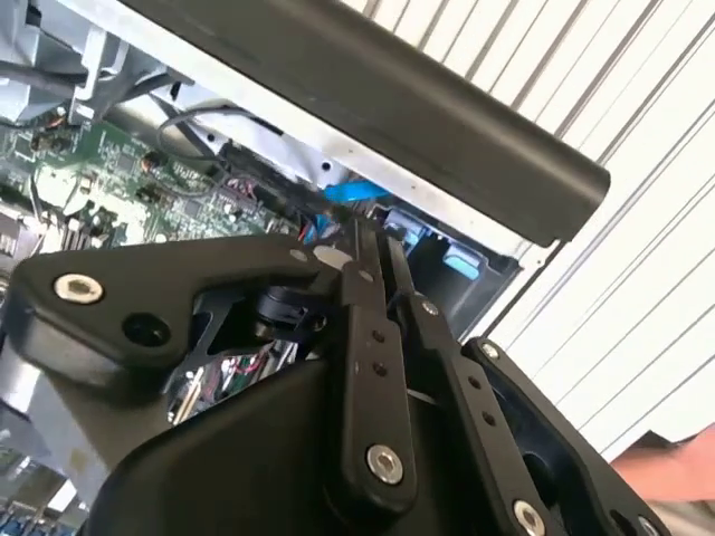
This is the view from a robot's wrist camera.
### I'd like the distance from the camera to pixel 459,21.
approximately 28.1 cm

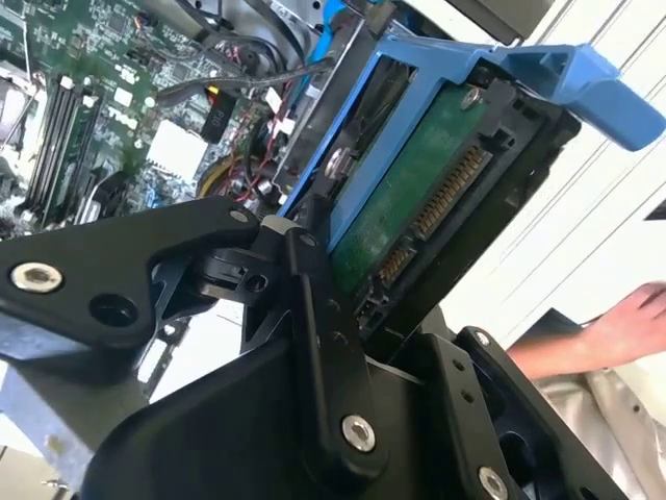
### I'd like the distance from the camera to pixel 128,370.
approximately 6.7 cm

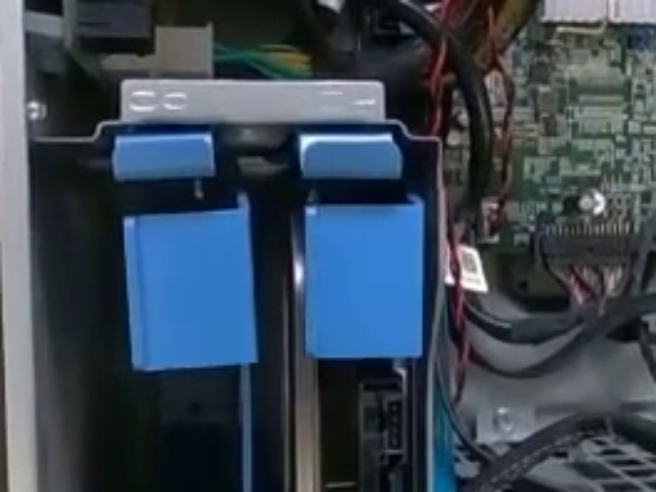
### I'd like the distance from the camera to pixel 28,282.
approximately 14.9 cm

